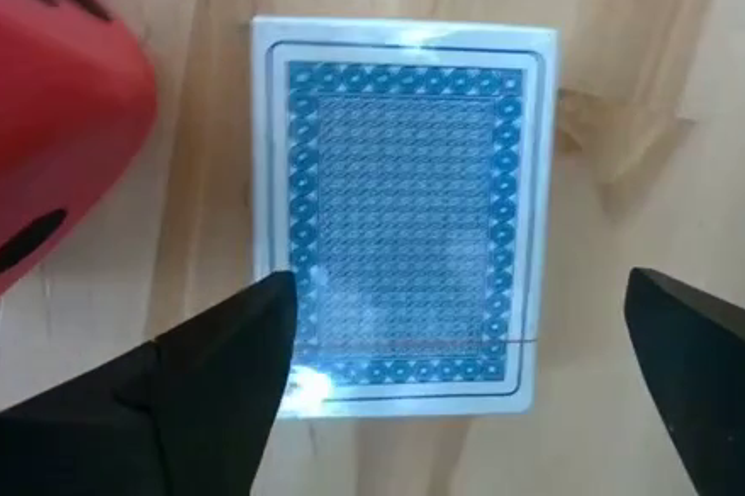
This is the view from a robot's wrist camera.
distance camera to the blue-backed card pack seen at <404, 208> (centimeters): 12
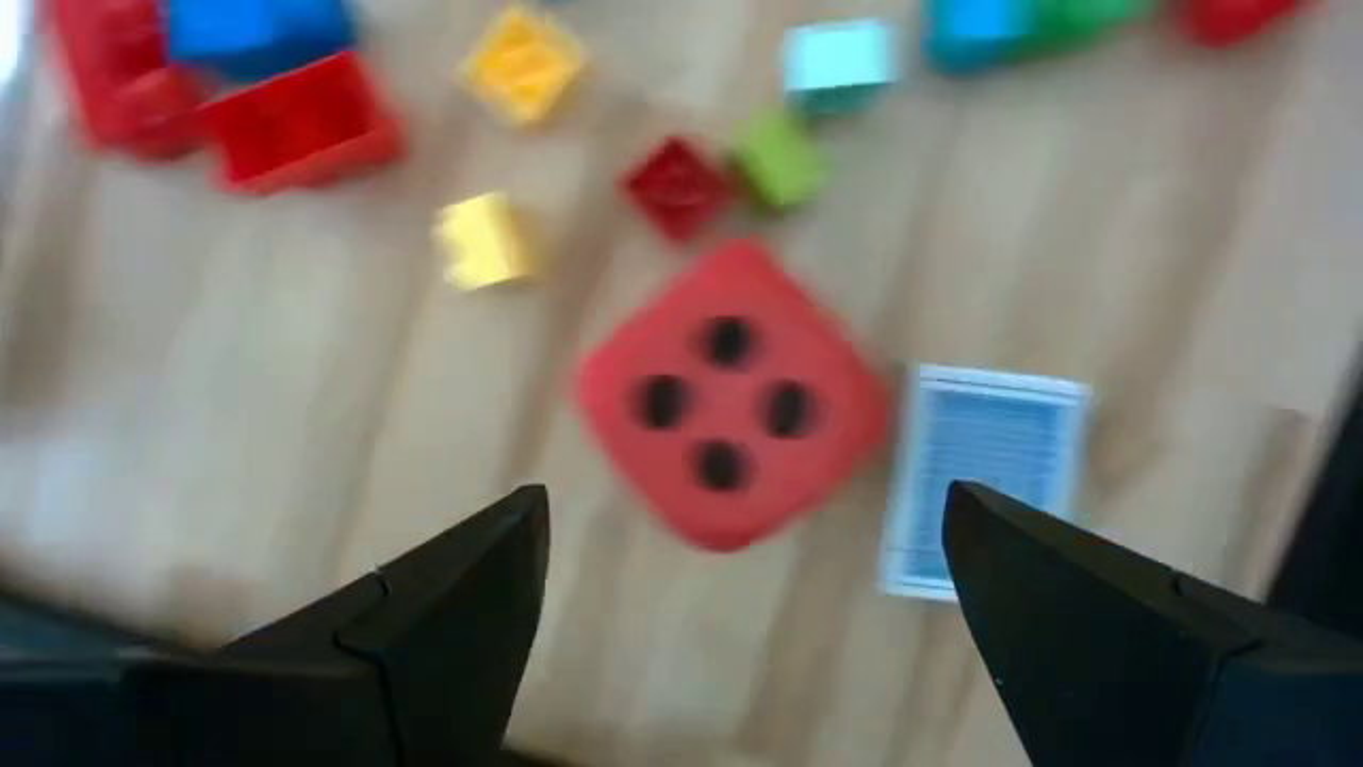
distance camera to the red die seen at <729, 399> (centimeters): 20
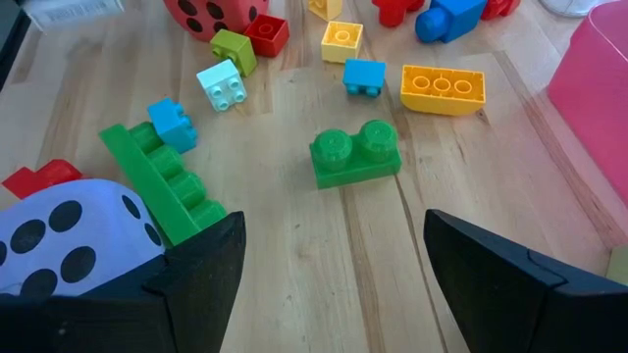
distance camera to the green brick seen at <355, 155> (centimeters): 23
